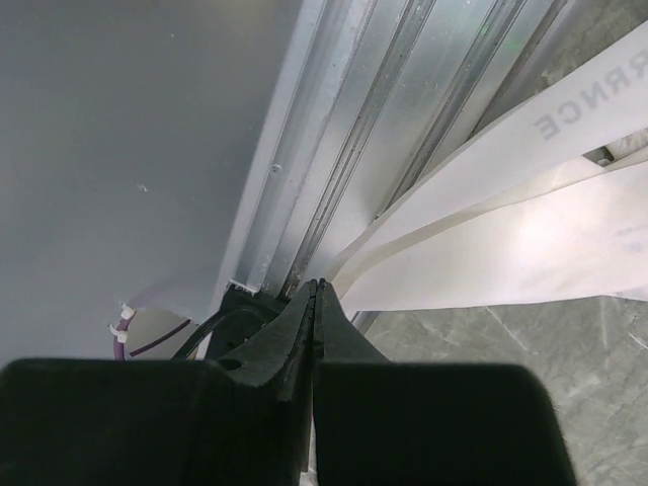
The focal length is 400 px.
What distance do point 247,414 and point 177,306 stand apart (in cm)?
25.0

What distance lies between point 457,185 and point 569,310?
112 mm

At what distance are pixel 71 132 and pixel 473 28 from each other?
20.8 cm

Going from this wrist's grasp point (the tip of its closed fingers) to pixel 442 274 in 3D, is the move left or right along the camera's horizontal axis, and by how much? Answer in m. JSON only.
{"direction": "right", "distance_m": 0.056}

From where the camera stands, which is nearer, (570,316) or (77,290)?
(570,316)

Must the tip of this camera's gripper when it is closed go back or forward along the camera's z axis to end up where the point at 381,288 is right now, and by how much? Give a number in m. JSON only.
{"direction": "forward", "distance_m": 0.038}

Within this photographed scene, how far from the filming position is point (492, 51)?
15.6 cm

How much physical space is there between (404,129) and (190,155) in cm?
11.1

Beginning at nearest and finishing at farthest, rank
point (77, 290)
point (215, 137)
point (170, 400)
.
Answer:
1. point (170, 400)
2. point (215, 137)
3. point (77, 290)

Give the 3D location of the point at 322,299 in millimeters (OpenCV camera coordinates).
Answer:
(-3, 18, 123)

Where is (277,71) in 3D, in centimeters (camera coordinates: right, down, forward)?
(-2.4, -7.5, 17.6)

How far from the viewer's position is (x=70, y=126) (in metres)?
0.214

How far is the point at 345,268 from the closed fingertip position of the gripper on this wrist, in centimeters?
3.1

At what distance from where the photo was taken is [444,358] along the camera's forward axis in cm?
25.1

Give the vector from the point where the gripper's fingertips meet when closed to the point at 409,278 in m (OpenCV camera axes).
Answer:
(0.041, -0.001, 0.036)

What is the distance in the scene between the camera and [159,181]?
0.728 feet

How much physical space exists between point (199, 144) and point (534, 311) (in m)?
0.200

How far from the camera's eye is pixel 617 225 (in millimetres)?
162

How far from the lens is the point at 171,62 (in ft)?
0.603

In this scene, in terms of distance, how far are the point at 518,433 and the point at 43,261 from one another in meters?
0.333

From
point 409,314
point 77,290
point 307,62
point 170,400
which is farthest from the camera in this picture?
point 77,290

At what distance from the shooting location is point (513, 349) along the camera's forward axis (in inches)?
9.24

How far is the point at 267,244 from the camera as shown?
0.231 meters

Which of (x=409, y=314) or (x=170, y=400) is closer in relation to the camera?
(x=170, y=400)

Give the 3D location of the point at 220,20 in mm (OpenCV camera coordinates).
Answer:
(-48, -94, 169)

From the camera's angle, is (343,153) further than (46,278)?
No

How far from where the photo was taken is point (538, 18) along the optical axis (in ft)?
0.483
